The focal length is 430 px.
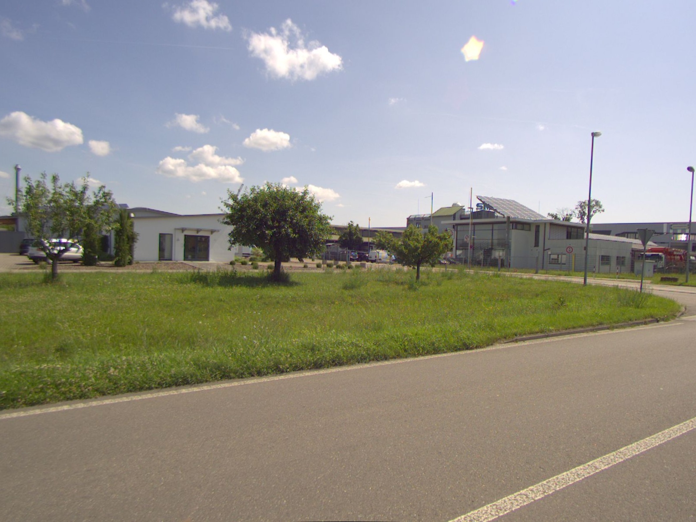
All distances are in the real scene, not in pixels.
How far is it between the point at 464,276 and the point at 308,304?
1242cm

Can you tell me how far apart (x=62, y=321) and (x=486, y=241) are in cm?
6587

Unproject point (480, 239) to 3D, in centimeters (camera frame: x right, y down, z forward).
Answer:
(2126, -321, 6859)

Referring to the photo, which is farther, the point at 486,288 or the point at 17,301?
the point at 486,288

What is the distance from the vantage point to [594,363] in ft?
21.6

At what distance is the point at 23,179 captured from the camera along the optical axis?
13252 mm

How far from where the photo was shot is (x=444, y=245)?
72.0 ft

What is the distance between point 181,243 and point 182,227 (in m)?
1.40

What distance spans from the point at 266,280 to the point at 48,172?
7966mm

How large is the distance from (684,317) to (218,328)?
525 inches

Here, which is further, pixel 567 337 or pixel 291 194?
pixel 291 194

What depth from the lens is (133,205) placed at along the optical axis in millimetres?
52323

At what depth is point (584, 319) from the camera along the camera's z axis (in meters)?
10.4

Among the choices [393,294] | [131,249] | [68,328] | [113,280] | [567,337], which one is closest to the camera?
[68,328]

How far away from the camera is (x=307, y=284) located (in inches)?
662

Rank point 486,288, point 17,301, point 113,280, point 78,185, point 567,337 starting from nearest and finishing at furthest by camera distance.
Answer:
point 567,337, point 17,301, point 78,185, point 113,280, point 486,288

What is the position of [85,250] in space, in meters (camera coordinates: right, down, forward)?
(-17.71, -0.70, 28.99)

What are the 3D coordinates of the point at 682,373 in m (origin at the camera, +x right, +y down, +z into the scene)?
(4.72, 1.52, 6.02)

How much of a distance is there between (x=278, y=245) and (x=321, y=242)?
2250mm

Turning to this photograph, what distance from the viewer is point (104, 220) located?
14.5 m

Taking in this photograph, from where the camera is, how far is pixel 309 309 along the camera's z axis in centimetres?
1307

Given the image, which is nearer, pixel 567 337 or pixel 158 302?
pixel 567 337

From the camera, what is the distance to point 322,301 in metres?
14.9
